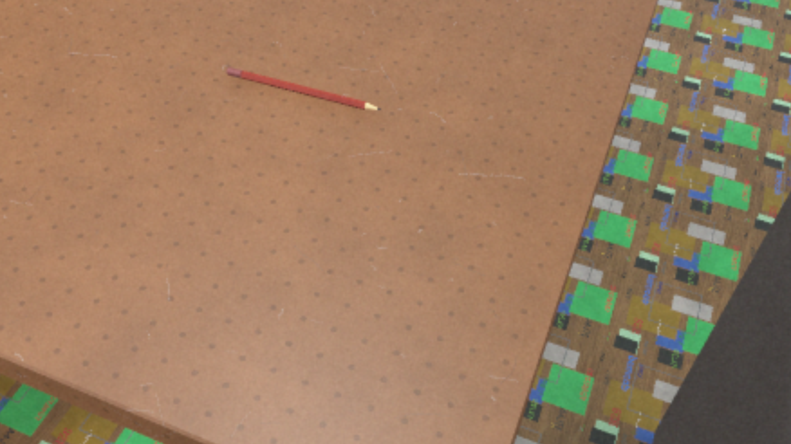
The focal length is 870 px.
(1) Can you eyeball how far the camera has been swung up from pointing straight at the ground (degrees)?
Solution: 43°
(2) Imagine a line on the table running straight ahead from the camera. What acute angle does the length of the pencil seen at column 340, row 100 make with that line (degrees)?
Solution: 76°
